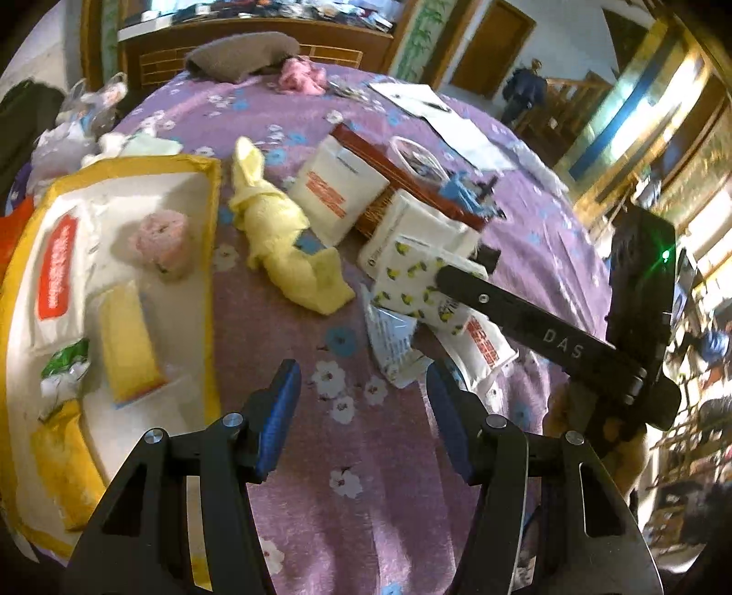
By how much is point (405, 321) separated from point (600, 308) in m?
0.37

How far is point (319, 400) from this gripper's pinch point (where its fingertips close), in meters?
0.06

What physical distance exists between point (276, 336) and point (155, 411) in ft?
0.32

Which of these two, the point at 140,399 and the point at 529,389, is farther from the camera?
the point at 529,389

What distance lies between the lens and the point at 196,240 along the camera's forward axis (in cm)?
19.1

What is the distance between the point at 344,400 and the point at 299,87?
474 mm

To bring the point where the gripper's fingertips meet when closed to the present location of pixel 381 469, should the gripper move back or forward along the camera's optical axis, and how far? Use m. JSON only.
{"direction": "forward", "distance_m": 0.027}

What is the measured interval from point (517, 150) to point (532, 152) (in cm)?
3.8

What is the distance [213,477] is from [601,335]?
457 millimetres

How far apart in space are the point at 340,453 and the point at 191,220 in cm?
21.0

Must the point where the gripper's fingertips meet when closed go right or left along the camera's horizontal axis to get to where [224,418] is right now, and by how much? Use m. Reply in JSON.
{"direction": "left", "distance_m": 0.043}

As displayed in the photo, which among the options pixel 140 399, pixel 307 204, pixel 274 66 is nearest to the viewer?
pixel 140 399

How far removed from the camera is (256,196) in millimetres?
192

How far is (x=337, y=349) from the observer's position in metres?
0.20

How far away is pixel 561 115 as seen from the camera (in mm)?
2205

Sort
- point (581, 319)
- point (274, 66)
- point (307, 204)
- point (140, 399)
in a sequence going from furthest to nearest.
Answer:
point (274, 66) > point (581, 319) > point (307, 204) > point (140, 399)

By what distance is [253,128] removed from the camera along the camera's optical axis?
30.2 centimetres

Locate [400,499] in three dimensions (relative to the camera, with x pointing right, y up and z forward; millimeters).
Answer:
(24, -129, 148)

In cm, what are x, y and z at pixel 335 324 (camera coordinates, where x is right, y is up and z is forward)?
(-2.0, -1.8, 20.4)

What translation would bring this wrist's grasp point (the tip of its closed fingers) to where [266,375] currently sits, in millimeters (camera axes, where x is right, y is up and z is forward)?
(-62, -15, 41)

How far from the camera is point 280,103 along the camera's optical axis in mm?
348

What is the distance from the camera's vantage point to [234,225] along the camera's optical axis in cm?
22.3

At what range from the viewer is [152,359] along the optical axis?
0.391 ft

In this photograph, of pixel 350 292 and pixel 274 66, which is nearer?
pixel 350 292

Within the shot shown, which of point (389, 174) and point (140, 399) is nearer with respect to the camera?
point (140, 399)

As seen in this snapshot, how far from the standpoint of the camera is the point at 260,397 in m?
0.09

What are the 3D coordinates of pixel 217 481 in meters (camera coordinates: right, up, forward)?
(-0.036, -0.045, 0.052)
